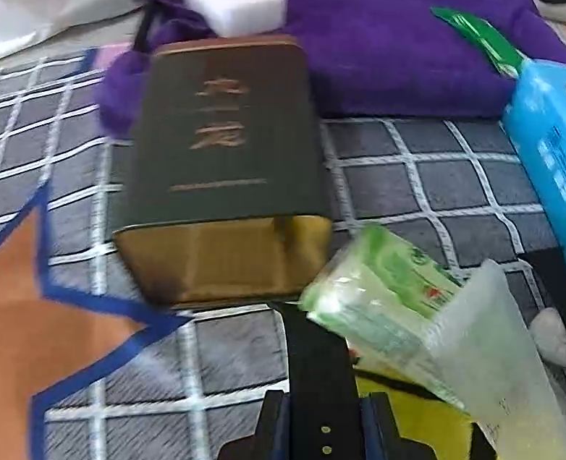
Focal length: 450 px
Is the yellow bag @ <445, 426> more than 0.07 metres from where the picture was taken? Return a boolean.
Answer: true
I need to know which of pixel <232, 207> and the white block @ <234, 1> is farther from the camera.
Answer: the white block @ <234, 1>
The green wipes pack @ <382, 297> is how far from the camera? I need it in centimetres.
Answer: approximately 14.8 centimetres
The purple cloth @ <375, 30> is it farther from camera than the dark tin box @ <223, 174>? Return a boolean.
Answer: true
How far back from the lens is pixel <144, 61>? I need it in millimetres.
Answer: approximately 244 millimetres
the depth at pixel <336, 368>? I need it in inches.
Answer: approximately 4.9 inches
